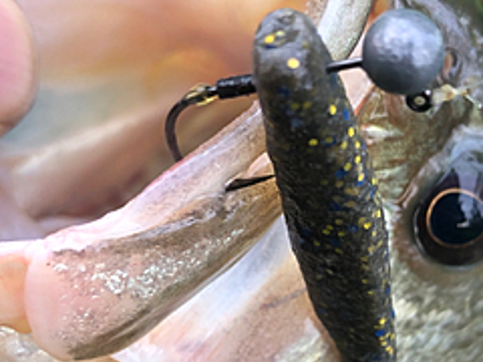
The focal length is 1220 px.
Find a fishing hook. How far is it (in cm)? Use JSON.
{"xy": [383, 61], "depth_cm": 11.3}
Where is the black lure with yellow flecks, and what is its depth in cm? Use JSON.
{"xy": [335, 240], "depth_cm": 12.8}
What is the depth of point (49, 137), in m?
0.174
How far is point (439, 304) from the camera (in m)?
0.170
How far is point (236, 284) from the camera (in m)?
0.158
